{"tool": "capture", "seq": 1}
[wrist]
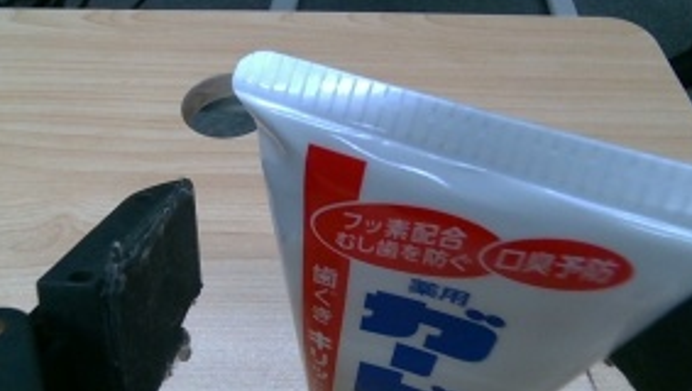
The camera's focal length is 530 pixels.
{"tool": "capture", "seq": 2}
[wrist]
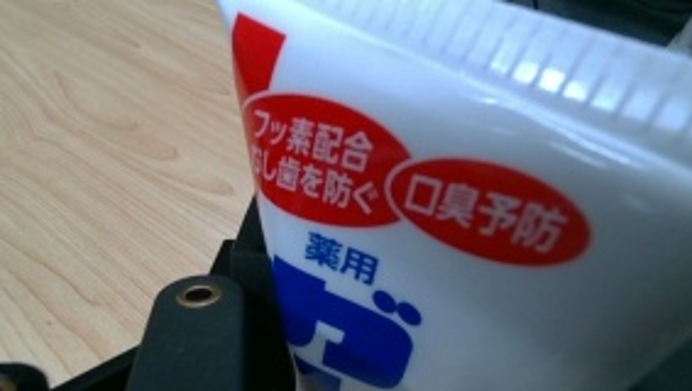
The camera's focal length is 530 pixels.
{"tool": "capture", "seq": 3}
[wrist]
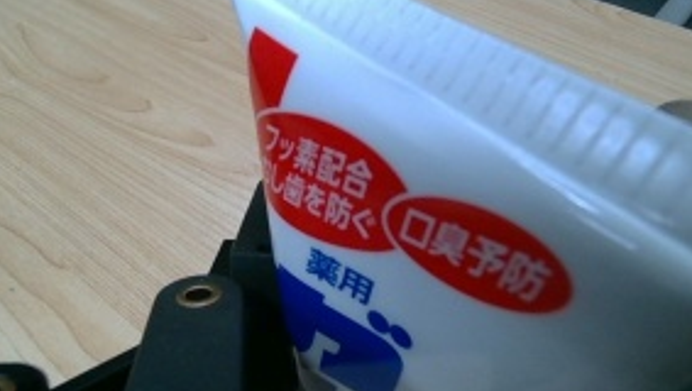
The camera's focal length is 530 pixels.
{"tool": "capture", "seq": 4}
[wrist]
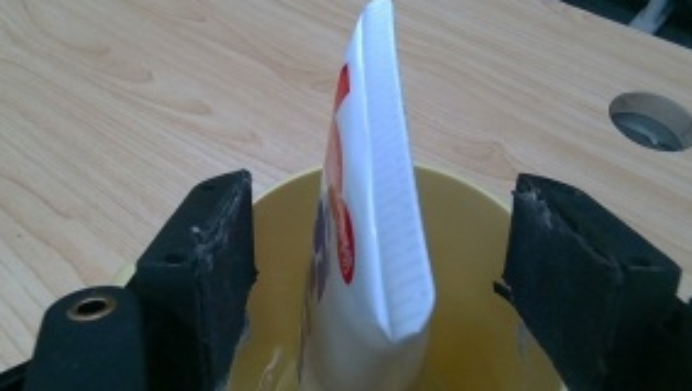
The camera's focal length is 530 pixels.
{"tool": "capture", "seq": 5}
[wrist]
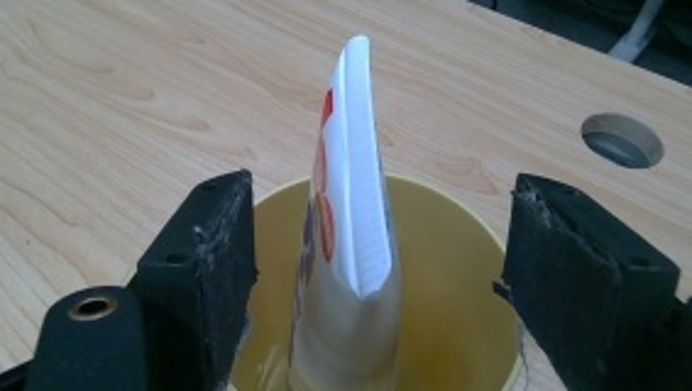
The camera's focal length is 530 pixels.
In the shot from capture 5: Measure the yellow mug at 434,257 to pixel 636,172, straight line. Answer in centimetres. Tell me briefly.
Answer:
Around 20.2 cm, point to point.
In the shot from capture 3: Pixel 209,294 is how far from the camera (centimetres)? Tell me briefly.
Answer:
Roughly 8.0 cm.
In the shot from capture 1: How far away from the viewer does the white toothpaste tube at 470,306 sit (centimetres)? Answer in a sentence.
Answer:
I'd say 7.6 cm.
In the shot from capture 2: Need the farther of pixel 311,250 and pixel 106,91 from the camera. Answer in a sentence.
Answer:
I think pixel 106,91.
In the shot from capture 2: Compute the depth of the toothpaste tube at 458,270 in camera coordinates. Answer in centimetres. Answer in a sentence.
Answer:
I'd estimate 5.5 cm.
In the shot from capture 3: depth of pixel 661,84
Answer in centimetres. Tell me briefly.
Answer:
Maybe 29.9 cm.
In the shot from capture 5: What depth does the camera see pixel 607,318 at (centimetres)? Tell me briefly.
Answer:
Depth: 7.3 cm.
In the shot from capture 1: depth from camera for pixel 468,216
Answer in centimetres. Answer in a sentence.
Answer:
That's 6.7 cm.
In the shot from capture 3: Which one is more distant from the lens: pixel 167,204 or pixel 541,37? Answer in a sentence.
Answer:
Pixel 541,37 is deeper.
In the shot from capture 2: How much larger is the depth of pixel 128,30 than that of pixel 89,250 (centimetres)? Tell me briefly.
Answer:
Approximately 13.5 cm.
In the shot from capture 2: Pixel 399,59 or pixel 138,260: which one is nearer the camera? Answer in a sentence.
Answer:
The nearer one is pixel 399,59.
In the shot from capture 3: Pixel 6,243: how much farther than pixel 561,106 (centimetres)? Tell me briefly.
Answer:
Approximately 20.3 cm.
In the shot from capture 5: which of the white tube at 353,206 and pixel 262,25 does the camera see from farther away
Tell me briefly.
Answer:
Pixel 262,25.
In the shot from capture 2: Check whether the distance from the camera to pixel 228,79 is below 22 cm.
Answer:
No.
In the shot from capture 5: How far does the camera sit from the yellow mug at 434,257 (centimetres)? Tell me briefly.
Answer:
About 17.8 cm from the camera.
